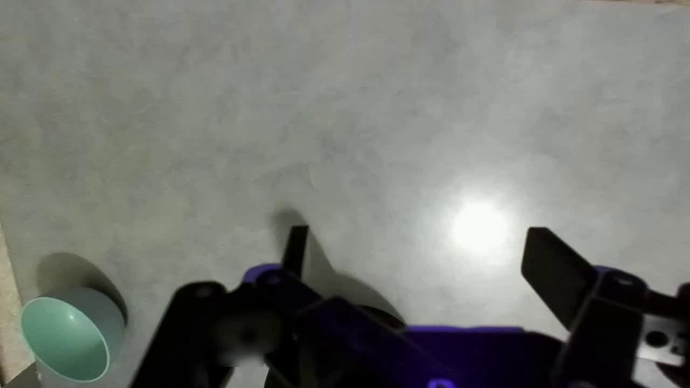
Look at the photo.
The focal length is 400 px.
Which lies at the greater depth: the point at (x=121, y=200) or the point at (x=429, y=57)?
the point at (x=121, y=200)
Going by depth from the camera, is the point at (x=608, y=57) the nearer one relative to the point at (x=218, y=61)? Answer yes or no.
yes
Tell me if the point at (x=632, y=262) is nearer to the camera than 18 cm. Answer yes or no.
no
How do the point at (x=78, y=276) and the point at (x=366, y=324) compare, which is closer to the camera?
the point at (x=366, y=324)
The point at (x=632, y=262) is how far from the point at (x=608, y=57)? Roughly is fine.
22 cm
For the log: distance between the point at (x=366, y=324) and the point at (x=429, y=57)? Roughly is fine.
37 cm
